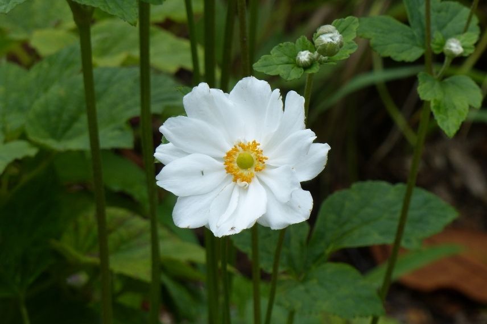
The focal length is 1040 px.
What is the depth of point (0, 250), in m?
0.55
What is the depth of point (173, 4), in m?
0.70
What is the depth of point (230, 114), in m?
0.43
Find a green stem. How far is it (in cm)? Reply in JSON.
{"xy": [211, 277], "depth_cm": 51.4}
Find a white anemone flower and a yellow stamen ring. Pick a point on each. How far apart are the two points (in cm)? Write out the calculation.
White anemone flower: pixel (239, 158), depth ≈ 43.8 cm
Yellow stamen ring: pixel (244, 161), depth ≈ 43.7 cm
Offset across the image ≈ 0.2 cm
Depth offset = 43.8 - 43.7 = 0.1 cm
Straight-line distance = √(offset across the image² + depth offset²) = √(0.2² + 0.1²) = 0.2 cm
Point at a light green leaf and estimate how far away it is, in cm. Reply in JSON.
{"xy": [375, 217], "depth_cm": 55.5}
